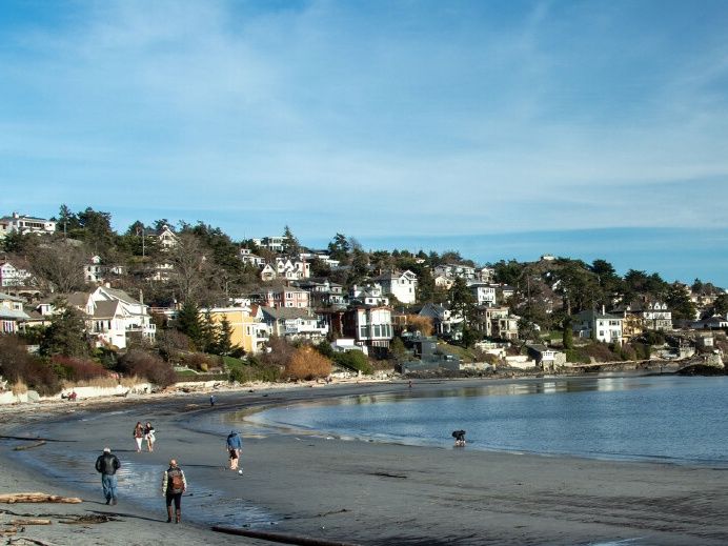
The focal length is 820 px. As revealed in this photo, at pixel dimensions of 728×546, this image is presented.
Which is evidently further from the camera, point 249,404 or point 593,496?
point 249,404

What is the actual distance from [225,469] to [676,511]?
17.4m

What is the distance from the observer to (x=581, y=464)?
32.4 metres

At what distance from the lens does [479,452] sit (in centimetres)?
3766

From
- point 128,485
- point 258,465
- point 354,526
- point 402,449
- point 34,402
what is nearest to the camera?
point 354,526

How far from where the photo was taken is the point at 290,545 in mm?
18062

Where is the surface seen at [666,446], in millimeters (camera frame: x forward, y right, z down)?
(39375, 14515, 8330)

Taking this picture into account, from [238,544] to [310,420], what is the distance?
4148 cm

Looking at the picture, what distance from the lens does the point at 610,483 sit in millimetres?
26312

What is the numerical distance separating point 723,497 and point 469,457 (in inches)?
554

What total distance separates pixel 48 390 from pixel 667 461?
178ft

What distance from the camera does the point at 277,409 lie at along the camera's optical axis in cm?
6894

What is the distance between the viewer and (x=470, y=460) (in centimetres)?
3428

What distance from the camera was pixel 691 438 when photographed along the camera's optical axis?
42688 millimetres

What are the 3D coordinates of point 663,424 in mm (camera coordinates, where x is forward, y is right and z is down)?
(50594, 18456, 9341)

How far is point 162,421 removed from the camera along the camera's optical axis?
5669 cm

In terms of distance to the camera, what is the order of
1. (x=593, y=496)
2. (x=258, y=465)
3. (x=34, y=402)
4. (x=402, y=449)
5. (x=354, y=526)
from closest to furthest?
(x=354, y=526) → (x=593, y=496) → (x=258, y=465) → (x=402, y=449) → (x=34, y=402)

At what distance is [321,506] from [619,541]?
8.77m

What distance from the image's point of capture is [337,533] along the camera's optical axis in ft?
63.3

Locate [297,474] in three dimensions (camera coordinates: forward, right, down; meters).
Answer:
(30.20, -2.46, 7.44)

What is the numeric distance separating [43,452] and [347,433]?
17637 millimetres

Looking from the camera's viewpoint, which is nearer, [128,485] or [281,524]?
[281,524]

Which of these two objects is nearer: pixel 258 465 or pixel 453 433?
pixel 258 465
